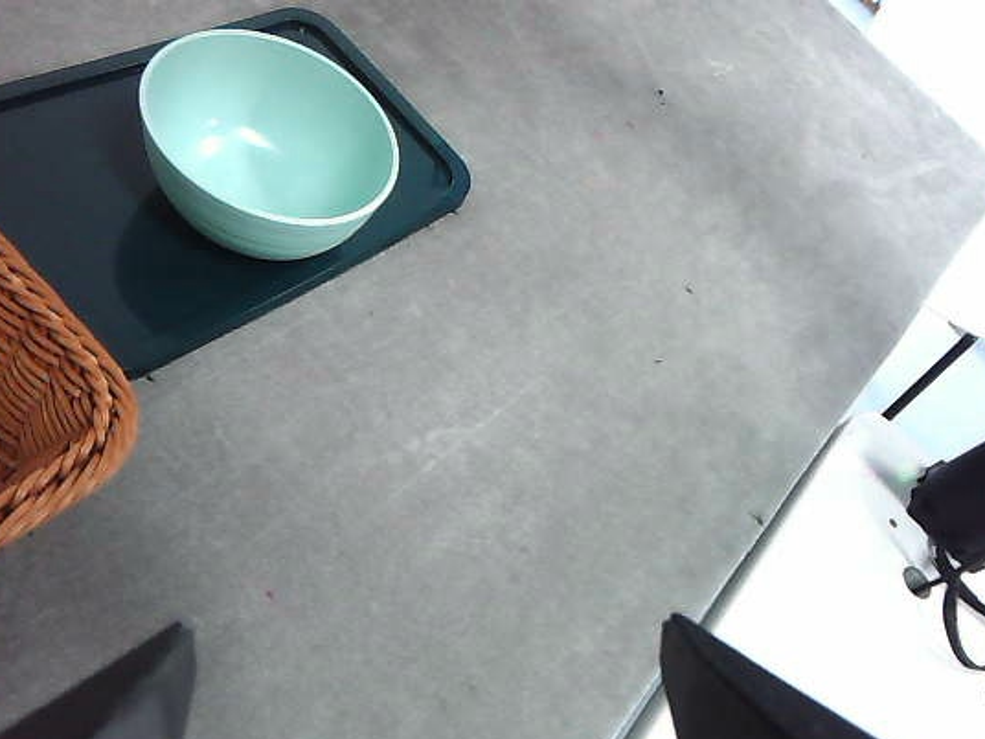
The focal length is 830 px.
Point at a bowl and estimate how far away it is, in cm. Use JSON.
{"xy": [272, 147], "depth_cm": 44.7}
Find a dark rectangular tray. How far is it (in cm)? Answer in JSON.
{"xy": [46, 147], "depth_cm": 40.4}
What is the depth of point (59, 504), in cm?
27.1
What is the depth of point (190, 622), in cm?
32.6
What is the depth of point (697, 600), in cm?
42.7
